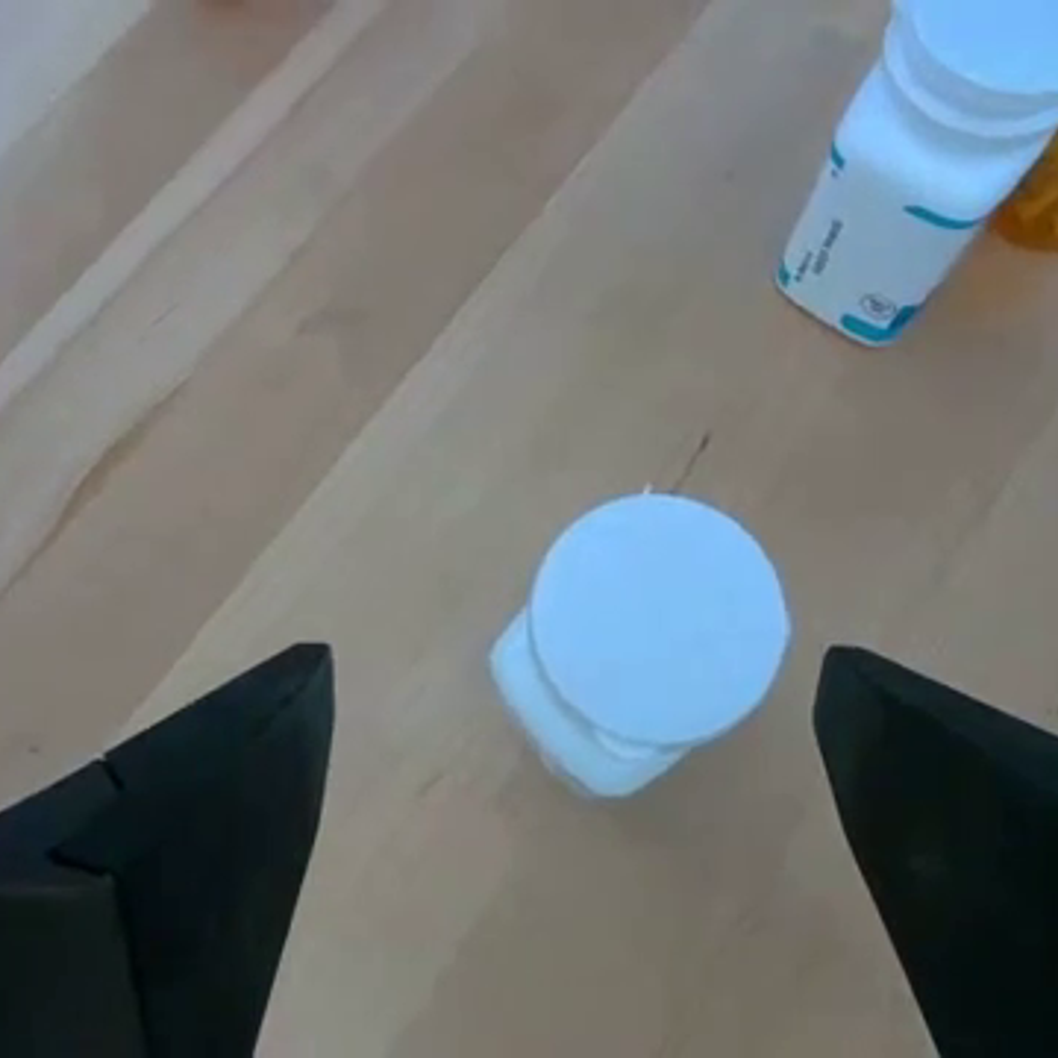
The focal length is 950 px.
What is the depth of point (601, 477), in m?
0.240
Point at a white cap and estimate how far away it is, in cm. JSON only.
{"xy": [659, 618], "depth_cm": 14.5}
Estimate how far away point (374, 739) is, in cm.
22.4
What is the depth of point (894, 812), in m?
0.088
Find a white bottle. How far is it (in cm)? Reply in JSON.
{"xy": [991, 63], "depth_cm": 17.3}
